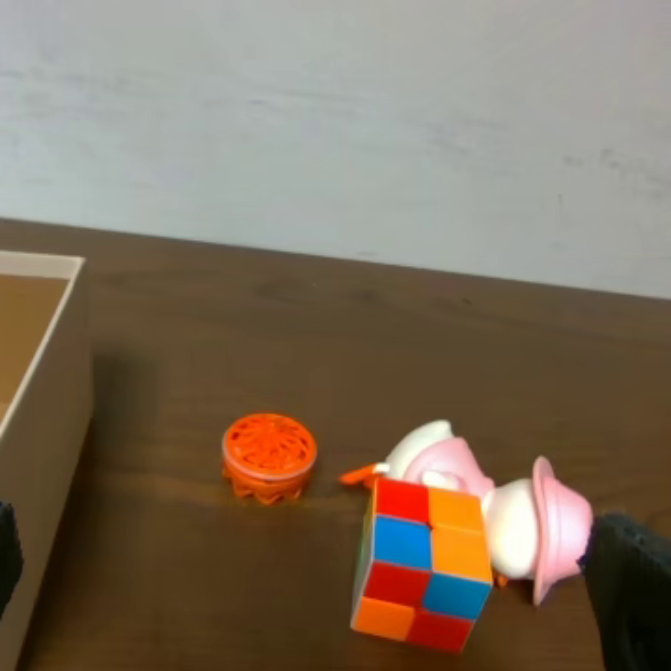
Query: The orange disc — how wide is it in reality? Use a full sentence.
Result: A grasp on the orange disc requires a jaw opening of about 48 mm.
Query: Roughly how far is the white duck toy @ (535, 511) from the orange disc @ (271, 448) in the actual scene? Use a full sentence.
Result: The Euclidean distance from the white duck toy @ (535, 511) to the orange disc @ (271, 448) measures 137 mm.
Query: Report the depth value at the orange disc. Use a full sentence.
Result: The picture puts the orange disc at a depth of 331 mm.
